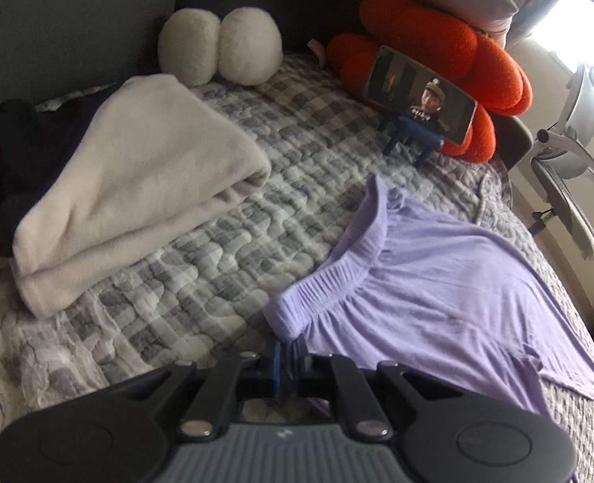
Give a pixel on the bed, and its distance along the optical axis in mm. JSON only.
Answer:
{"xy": [191, 292], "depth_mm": 179}

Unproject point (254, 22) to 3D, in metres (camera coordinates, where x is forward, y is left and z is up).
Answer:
(0.284, 0.047, 0.262)

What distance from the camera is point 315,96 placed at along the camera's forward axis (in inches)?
14.22

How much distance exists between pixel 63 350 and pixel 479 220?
1.482 feet

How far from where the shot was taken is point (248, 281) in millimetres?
199

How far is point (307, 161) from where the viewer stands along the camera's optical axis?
0.304 metres

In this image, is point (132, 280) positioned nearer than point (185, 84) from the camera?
Yes

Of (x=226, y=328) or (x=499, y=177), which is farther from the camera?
(x=499, y=177)

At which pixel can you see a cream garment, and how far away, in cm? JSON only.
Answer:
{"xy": [135, 180], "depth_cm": 15.9}

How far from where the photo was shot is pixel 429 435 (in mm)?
50

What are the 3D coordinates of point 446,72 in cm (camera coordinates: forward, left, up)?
(36.9, -23.1, 26.6)

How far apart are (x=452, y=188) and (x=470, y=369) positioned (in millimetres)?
264

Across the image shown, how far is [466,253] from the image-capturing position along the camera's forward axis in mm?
295

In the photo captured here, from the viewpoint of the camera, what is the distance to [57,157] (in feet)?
0.458

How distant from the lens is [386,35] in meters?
0.392

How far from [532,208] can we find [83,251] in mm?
2373

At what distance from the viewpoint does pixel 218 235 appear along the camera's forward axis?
0.692 feet

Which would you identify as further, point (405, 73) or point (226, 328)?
point (405, 73)

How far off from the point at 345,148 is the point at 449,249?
164 millimetres
